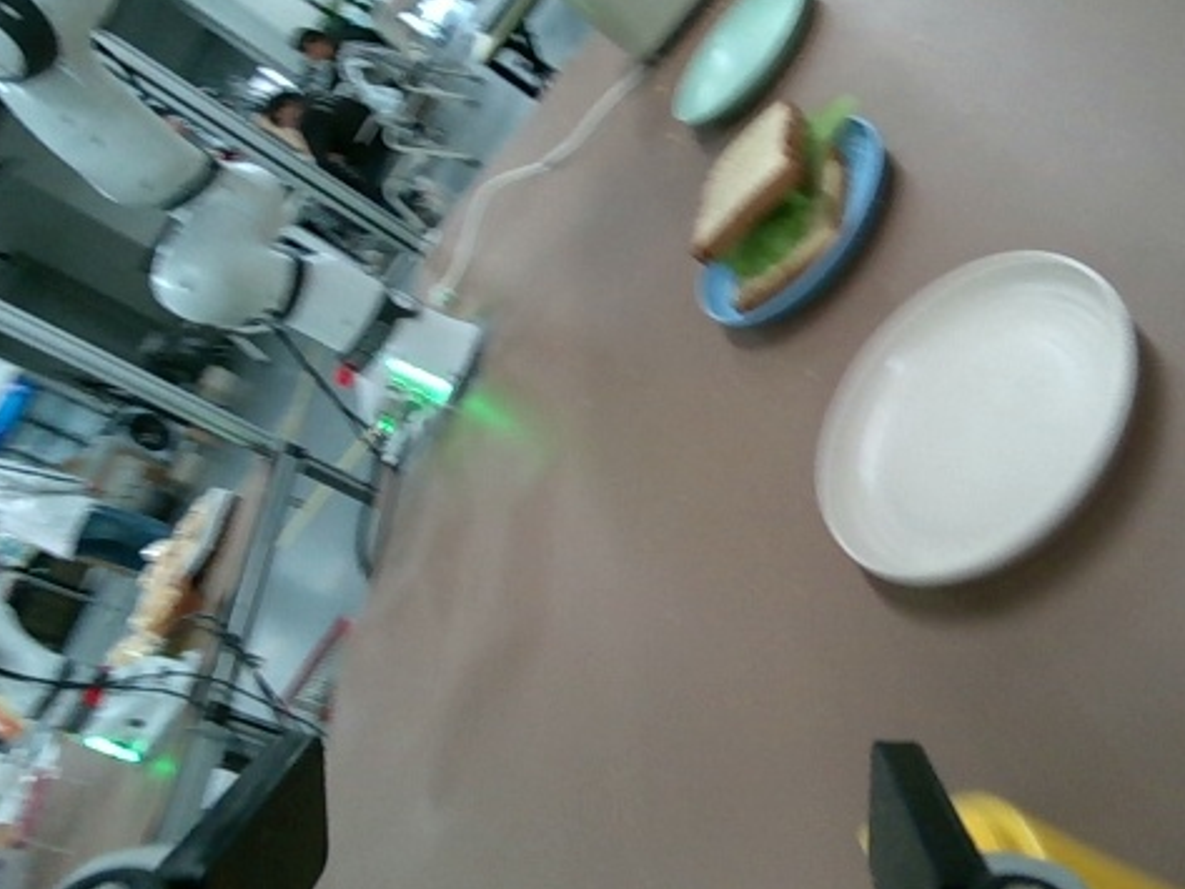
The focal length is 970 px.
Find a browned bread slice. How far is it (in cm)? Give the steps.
Pixel: (755, 171)
Edge pixels: (694, 226), (805, 127)
Apparent span = sqrt((805 - 694)**2 + (226 - 127)**2) = 149 px
Real span ~ 12.3 cm
Depth = focal length * real span / apparent span = 970 * 12.3 / 149 = 80.1 cm
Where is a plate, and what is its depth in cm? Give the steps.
Pixel: (978, 414)
Edge pixels: (845, 549), (1109, 285)
Apparent span = sqrt((1109 - 845)**2 + (549 - 285)**2) = 373 px
Real span ~ 19.7 cm
Depth = focal length * real span / apparent span = 970 * 19.7 / 373 = 51.2 cm
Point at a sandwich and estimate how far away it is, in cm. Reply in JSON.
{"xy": [767, 221], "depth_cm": 79.8}
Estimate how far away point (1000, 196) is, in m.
0.628
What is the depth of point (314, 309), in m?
1.239
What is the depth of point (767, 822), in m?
0.523
